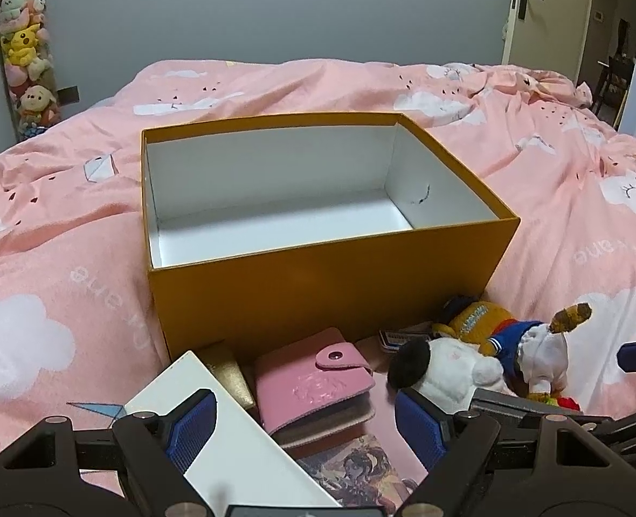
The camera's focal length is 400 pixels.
> In this picture, how far from the camera is pixel (252, 5)?
roughly 5.7ft
> does the camera sit more than 1ft from the white carton located at (239, 448)
True or false?
false
> Depth estimate for pixel (48, 62), please.
roughly 5.0ft
> Does pixel (317, 49) sit beyond the 13ft mark from the camera? True or false?
false
> Quick one: pixel (381, 246) nearer the lens than pixel (531, 25)? True or false?
true
> Find the distance between pixel (37, 447) and the camera.
roughly 0.2ft
> Pixel (348, 20) is how far from the camera?
roughly 6.1ft
